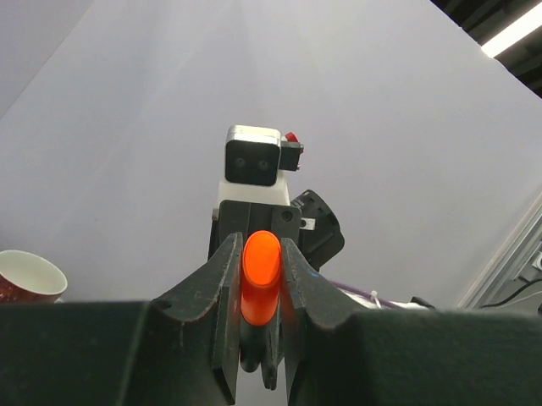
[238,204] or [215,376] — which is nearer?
[215,376]

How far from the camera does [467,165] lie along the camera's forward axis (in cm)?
69.0

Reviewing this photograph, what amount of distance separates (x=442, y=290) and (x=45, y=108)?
94.4 centimetres

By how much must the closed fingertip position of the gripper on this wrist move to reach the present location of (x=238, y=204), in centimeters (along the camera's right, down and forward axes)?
(-1.8, -1.9, 9.4)

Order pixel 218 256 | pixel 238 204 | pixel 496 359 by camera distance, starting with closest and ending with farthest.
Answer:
pixel 496 359, pixel 218 256, pixel 238 204

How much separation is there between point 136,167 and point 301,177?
355mm

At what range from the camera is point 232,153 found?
9.83 inches

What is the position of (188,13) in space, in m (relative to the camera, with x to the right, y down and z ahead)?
(-0.168, -0.427, 0.729)

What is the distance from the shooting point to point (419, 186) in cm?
69.1

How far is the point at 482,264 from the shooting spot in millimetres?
679

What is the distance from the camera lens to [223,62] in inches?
28.39

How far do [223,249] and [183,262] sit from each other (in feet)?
1.997

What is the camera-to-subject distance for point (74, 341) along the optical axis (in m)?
0.032

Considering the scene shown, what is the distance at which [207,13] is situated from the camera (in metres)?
0.727

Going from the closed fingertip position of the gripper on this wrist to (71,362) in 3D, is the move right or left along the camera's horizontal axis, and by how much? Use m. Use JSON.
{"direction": "left", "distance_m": 0.017}

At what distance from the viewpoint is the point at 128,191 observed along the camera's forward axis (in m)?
0.716

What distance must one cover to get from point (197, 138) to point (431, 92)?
0.508 meters

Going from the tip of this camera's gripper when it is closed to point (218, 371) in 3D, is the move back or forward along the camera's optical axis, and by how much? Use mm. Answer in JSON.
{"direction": "back", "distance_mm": 86}

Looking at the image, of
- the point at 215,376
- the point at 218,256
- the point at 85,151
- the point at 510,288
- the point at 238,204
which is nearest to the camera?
the point at 215,376

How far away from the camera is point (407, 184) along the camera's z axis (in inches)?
27.24

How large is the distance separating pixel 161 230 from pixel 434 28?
730 millimetres

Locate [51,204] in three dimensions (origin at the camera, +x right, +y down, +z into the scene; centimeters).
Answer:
(-46.8, -0.4, 72.2)

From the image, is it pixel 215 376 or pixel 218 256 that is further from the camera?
pixel 218 256

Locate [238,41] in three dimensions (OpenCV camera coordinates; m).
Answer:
(-0.057, -0.361, 0.722)

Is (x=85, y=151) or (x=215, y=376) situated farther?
(x=85, y=151)

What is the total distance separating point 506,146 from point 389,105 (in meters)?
0.258

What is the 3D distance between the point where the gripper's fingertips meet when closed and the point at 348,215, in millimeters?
570
